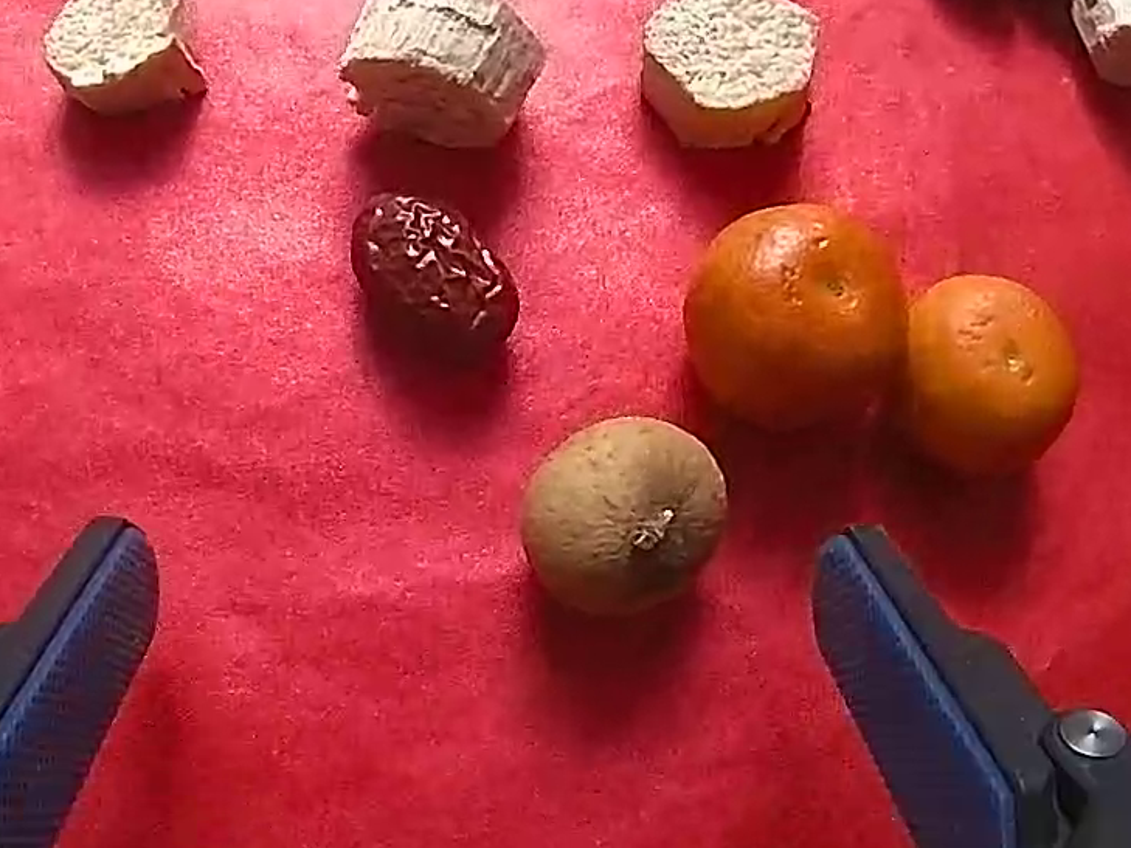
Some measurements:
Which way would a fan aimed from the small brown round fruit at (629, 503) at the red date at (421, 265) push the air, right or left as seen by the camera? left
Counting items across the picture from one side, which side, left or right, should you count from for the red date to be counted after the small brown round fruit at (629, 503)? right
